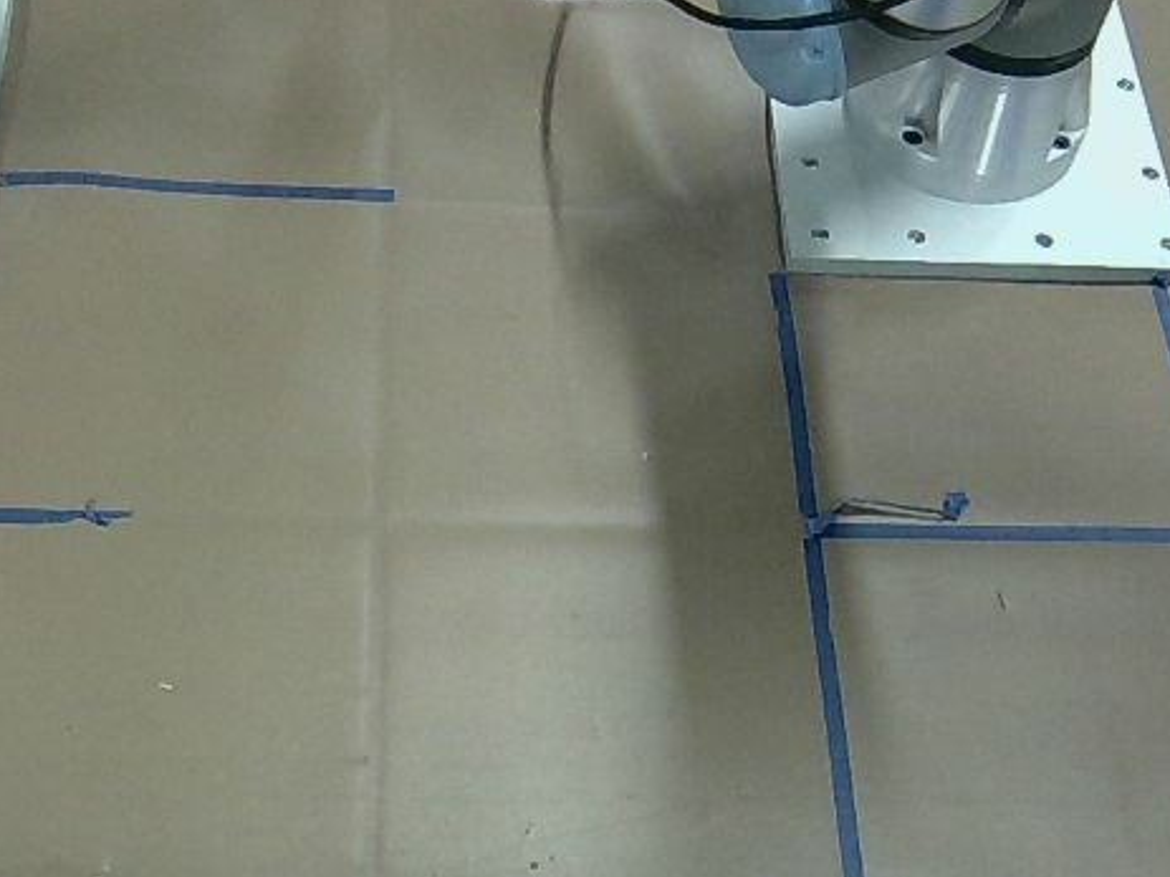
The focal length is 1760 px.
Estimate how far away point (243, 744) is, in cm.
90.1
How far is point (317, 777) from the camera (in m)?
0.895
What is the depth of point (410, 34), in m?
1.160
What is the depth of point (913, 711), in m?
0.935
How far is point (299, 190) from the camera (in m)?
1.092
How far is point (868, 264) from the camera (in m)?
1.082
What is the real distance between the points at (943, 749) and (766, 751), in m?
0.093
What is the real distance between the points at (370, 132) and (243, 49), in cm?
11.0
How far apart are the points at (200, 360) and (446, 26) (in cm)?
30.9
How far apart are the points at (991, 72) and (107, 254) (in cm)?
53.4
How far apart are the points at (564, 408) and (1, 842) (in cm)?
40.1
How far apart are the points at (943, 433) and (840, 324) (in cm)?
9.3
